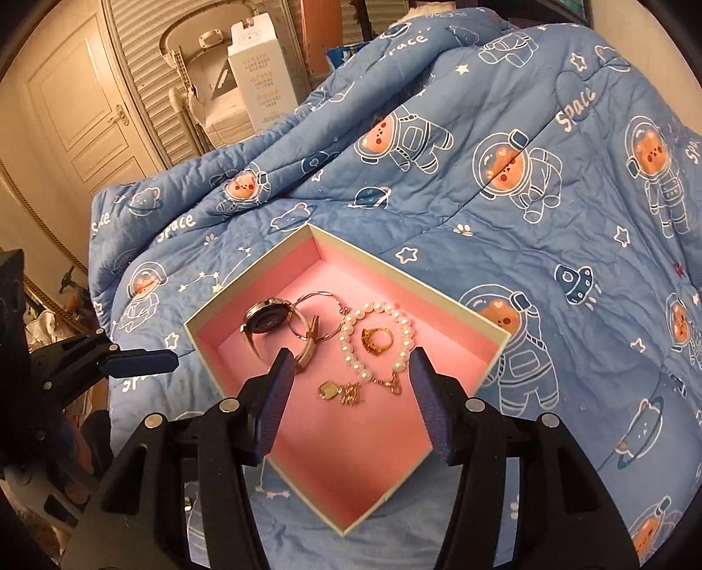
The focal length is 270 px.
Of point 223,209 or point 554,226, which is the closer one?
point 554,226

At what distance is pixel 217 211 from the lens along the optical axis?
332 mm

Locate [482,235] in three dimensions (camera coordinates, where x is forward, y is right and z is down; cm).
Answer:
(25.6, 13.9, -5.0)

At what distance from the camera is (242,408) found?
0.238 feet

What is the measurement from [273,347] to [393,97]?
1.079ft

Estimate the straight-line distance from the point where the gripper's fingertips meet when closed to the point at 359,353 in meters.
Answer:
0.080

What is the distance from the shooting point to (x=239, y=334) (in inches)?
9.40

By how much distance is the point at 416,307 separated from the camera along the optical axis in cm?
20.4

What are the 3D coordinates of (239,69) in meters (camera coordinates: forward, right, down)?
(0.397, -0.231, -0.448)

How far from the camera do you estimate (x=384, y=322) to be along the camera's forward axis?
21.9 cm

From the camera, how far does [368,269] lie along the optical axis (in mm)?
222

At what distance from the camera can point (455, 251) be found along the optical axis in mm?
250

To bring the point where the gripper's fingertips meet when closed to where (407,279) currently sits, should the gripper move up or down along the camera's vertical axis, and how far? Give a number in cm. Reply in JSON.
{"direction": "up", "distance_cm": 3.9}

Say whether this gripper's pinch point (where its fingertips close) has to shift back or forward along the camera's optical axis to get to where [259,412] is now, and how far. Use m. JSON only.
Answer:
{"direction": "back", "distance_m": 0.056}

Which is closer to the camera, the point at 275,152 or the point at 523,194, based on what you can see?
the point at 523,194

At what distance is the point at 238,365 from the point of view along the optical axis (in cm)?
21.8

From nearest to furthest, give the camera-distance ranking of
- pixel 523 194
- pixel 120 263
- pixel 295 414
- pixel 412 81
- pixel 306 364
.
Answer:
pixel 295 414 → pixel 306 364 → pixel 523 194 → pixel 412 81 → pixel 120 263

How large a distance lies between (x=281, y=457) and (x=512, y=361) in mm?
176

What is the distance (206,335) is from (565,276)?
0.347 metres

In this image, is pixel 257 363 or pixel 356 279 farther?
pixel 356 279

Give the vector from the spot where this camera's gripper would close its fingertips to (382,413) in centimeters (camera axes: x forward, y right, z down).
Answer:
(4.4, 2.1, 5.5)

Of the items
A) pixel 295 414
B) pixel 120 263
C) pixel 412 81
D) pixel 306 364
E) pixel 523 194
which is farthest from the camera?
pixel 120 263

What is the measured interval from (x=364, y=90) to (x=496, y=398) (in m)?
0.347

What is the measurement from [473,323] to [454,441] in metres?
0.112

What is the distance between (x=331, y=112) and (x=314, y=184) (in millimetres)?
99

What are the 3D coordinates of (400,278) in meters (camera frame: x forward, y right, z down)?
(0.193, 0.037, -0.003)

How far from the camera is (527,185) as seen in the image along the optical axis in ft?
0.722
